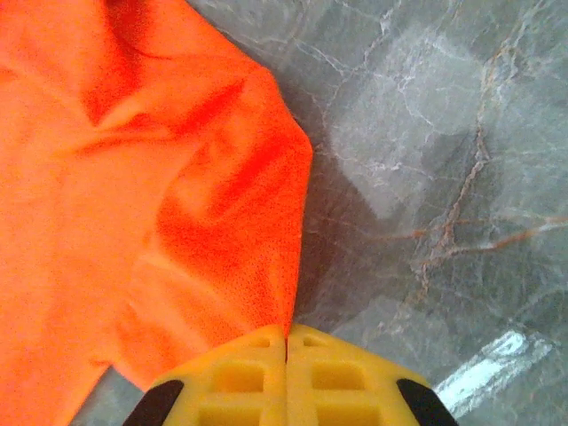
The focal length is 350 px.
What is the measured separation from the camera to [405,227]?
128mm

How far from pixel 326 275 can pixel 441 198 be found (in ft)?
0.178

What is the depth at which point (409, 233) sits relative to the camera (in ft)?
0.419

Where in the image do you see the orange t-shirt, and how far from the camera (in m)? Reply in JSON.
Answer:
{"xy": [132, 204], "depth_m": 0.178}

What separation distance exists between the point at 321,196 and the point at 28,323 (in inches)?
8.43

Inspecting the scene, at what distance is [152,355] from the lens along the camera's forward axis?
0.175m

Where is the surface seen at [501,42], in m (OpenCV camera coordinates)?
(0.068, -0.053, 0.109)

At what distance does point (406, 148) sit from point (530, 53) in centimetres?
4.5

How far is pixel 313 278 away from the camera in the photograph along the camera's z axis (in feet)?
0.480

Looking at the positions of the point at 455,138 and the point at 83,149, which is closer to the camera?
the point at 455,138

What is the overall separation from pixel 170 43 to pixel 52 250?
0.144 metres

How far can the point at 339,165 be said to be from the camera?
5.34 inches

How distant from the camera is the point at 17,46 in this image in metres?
0.186

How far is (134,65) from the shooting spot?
16.1cm

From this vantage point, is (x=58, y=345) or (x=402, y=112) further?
(x=58, y=345)

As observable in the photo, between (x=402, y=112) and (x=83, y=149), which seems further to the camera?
(x=83, y=149)

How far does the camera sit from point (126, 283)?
0.189 m

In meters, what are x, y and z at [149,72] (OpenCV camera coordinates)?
(-0.063, -0.063, 0.158)
